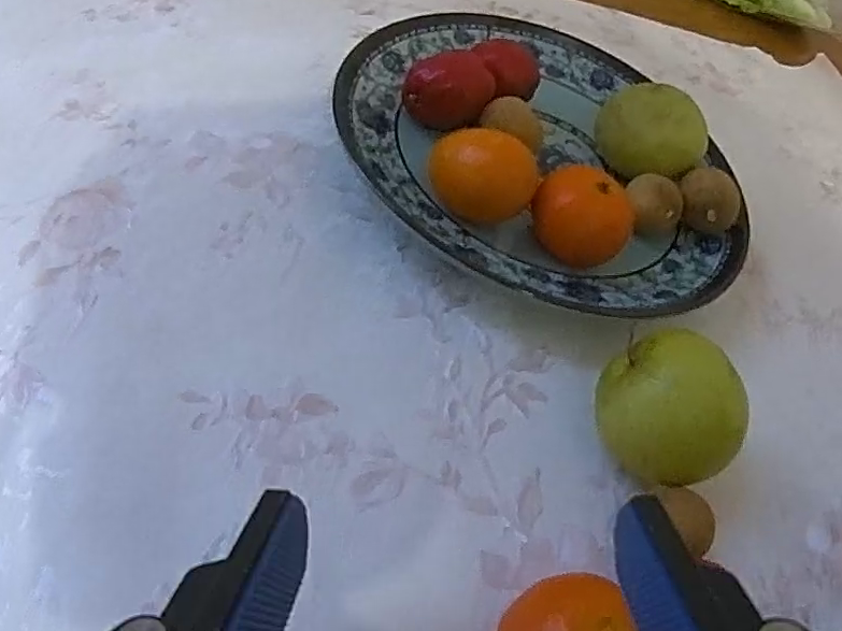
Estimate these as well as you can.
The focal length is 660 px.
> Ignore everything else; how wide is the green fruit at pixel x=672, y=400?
Approximately 4.3 cm.
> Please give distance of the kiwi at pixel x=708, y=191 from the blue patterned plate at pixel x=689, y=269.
Approximately 3.2 cm.
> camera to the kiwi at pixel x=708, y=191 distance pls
Approximately 24.2 cm.
